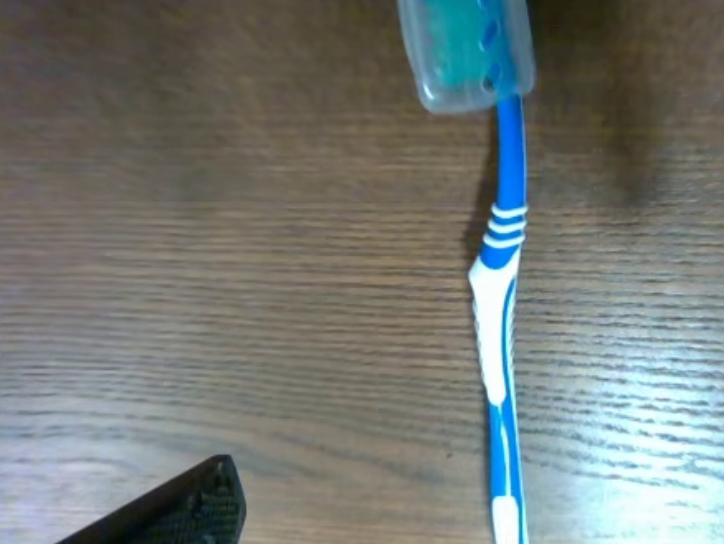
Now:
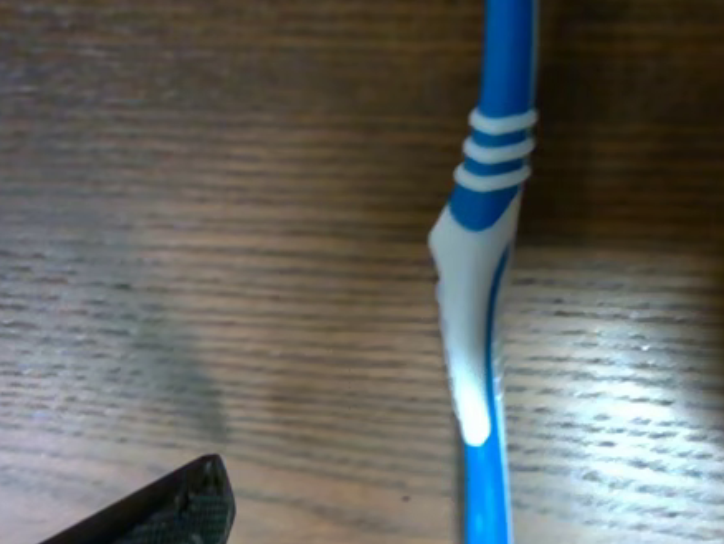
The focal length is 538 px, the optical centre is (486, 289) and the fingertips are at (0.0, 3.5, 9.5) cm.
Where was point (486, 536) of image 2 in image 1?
[505, 486]
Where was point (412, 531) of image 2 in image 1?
[453, 481]
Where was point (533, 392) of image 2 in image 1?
[533, 375]
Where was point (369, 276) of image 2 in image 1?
[428, 299]
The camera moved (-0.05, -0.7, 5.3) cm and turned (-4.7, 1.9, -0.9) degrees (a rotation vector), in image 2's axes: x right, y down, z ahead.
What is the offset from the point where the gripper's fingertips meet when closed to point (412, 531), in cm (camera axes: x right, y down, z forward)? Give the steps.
In image 1: (453, 481)
Lens distortion: small
Corrected for the turn = (453, 481) rotated by (4.7, -1.9, 0.9) degrees = (433, 432)
Parallax in y = 432 - 531 = -99 px
Pixels from centre = 432 - 289 = 143 px
Depth = (focal length * move down - pixels from centre * move ahead) / parallax = (538 * (-0.7) - 143 * 5.3) / (-99) = (-376.6 - 757.9) / (-99) = -1134.5 / (-99) = 11.5 cm
Right of the camera = (x - centre x) * depth / focal length = (412 - 486) * 11.5 / 538 = -1.6 cm
Down from the camera = (y - centre y) * depth / focal length = (531 - 289) * 11.5 / 538 = 5.2 cm
From the fingertips = (right, down, depth) - fingertips = (-1.6, 5.2, 11.5) - (0.0, 3.5, 9.5) = (-1.6, 1.7, 2.0) cm
Between the fingers? no
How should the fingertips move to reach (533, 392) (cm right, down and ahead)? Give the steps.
In image 1: (533, 375)
Lens distortion: small
Corrected for the turn = (533, 375) rotated by (4.7, -1.9, 0.9) degrees = (514, 331)
Parallax in y = 331 - 392 = -61 px
Pixels from centre = 331 - 289 = 42 px
Depth = (focal length * move down - pixels from centre * move ahead) / parallax = (538 * (-0.7) - 42 * 5.3) / (-61) = (-376.6 - 222.6) / (-61) = -599.2 / (-61) = 9.8 cm
Right of the camera = (x - centre x) * depth / focal length = (533 - 486) * 9.8 / 538 = 0.9 cm
Down from the camera = (y - centre y) * depth / focal length = (392 - 289) * 9.8 / 538 = 1.9 cm
From the fingertips = (right, down, depth) - fingertips = (0.9, 1.9, 9.8) - (0.0, 3.5, 9.5) = (0.9, -1.6, 0.3) cm
Between the fingers? maybe
